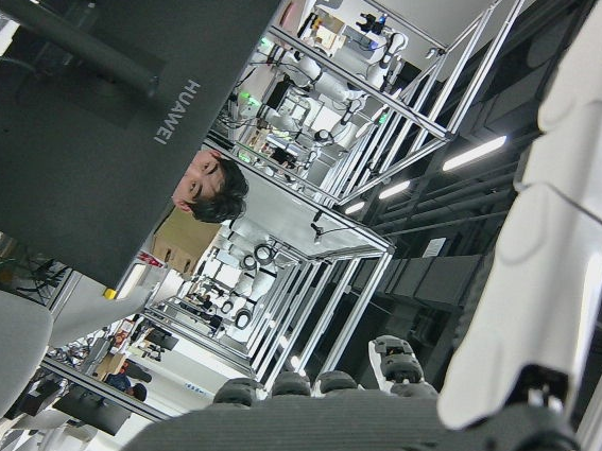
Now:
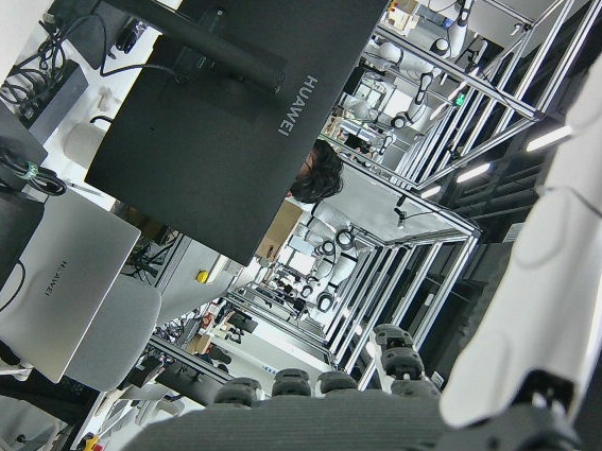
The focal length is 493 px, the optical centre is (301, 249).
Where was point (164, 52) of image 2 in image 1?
[21, 45]
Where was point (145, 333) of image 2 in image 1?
[34, 357]
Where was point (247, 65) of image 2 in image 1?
[114, 63]
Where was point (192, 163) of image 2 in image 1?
[53, 172]
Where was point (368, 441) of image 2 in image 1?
on the gripper
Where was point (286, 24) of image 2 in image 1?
[166, 23]
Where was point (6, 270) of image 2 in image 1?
out of view
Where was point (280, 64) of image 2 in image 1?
[159, 65]
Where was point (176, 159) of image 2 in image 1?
[34, 166]
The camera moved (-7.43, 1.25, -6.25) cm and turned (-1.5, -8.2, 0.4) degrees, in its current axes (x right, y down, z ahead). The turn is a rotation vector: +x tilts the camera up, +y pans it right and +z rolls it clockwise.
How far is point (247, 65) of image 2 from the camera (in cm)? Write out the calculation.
Same point in image 1: (114, 63)
Lens distortion: small
Corrected for the turn = (114, 63) rotated by (1.5, 8.2, -0.4) degrees = (188, 57)
Disparity in x = 188 - 247 = -59 px
Pixels from centre = 188 - 301 = -113 px
Depth = (focal length * move right - pixels from centre * move ahead) / disparity = (493 * (-7.43) - (-113) * (-6.25)) / (-59) = (-3662.99 - 706.25) / (-59) = -4369.24 / (-59) = 74.1 cm
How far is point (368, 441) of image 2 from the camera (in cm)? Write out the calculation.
Same point in image 1: it moves with the camera, so can't triangulate
Depth by eye ≈ 10.1 cm
